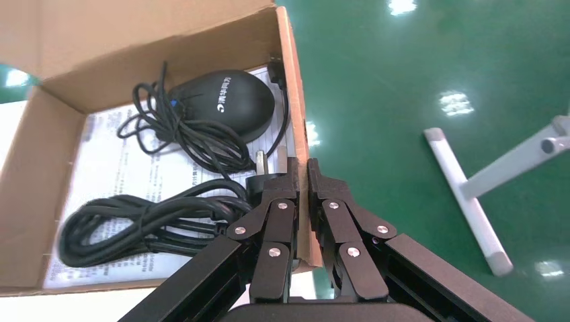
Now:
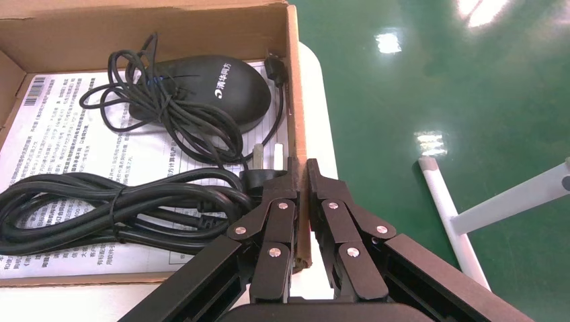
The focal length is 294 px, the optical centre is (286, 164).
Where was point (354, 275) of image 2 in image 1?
on the gripper
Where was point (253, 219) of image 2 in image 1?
on the gripper
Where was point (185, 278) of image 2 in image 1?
on the gripper
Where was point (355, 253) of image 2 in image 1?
on the gripper
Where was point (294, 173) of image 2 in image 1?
on the gripper
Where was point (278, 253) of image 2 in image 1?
on the gripper
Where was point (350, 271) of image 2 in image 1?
on the gripper
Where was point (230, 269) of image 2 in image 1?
on the gripper
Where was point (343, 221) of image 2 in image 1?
on the gripper
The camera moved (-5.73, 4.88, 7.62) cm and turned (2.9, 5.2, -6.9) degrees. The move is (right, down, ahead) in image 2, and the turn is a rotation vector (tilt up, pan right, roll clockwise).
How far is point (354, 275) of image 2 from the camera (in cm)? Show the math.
Match in image 1: it moves with the camera, so can't triangulate
Depth: about 7.8 cm
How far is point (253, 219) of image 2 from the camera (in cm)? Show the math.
Match in image 1: it moves with the camera, so can't triangulate
Depth: about 10.7 cm
